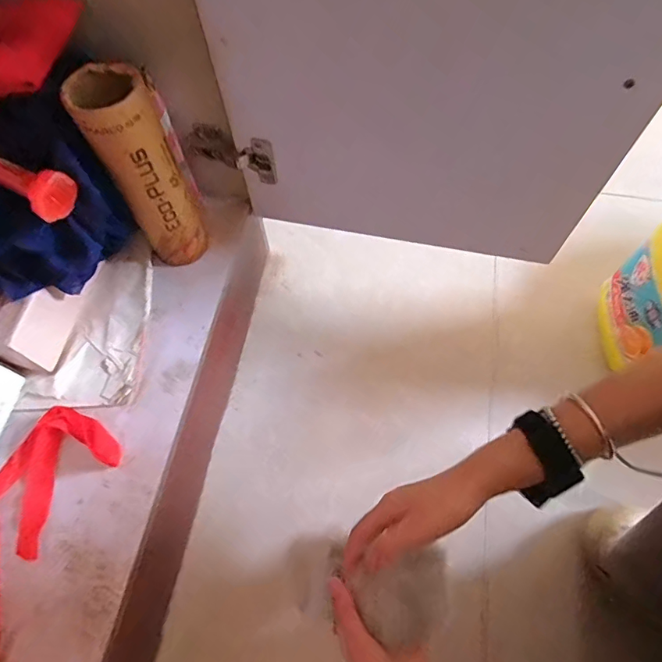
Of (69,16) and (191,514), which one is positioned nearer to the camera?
(69,16)

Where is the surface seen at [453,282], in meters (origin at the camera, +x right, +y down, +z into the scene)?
(0.182, -0.072, 0.692)

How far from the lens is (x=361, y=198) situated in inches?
21.33

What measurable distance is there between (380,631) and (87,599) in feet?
0.836

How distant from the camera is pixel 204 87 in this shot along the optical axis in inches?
17.59

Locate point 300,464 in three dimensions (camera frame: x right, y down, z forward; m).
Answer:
(-0.039, 0.170, 0.594)

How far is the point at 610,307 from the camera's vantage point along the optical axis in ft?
2.016

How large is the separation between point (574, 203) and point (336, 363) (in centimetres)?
34.3

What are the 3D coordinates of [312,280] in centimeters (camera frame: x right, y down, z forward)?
(-2.7, -7.5, 69.6)

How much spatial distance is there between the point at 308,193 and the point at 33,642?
501mm

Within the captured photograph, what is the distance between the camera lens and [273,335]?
26.13 inches

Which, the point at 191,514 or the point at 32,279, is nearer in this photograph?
the point at 32,279

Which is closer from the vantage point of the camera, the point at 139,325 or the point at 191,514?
the point at 139,325

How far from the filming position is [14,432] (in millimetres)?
475

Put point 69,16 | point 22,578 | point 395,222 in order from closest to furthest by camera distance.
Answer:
point 69,16 → point 22,578 → point 395,222

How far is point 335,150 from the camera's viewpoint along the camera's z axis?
1.623ft

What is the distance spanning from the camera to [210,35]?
39.8 cm

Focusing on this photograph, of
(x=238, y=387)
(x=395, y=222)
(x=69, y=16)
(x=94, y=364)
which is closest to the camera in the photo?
(x=69, y=16)

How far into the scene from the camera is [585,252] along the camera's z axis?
0.737 meters

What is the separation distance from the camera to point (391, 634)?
1.241 feet

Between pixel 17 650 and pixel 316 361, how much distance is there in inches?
16.48

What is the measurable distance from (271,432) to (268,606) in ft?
0.646

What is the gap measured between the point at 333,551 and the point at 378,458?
0.162 m
